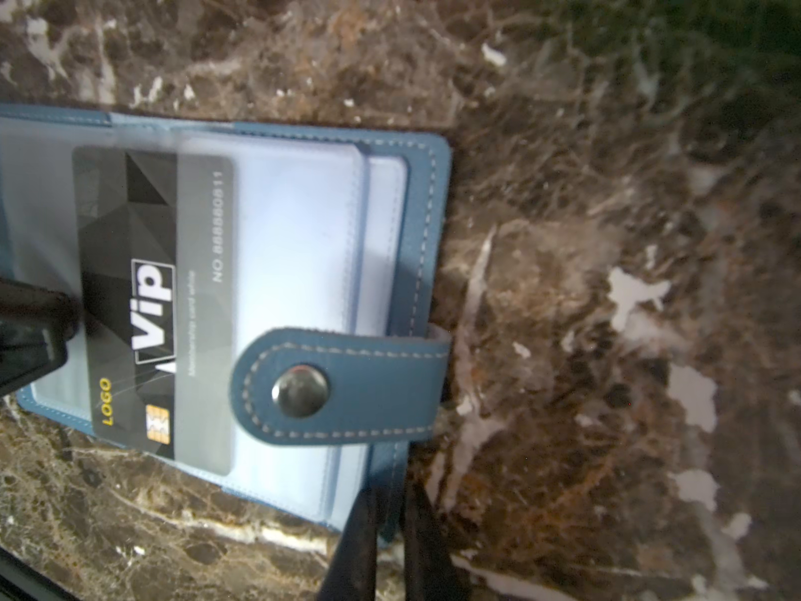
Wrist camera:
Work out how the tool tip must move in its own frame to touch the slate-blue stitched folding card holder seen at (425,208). 1.0 cm right; 7.3 cm up; 1.7 cm forward
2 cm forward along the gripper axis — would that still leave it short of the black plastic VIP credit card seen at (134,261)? yes
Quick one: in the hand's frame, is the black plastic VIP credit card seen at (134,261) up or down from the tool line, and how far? 5.6 cm up
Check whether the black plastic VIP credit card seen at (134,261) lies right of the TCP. no
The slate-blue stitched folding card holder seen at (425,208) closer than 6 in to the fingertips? yes
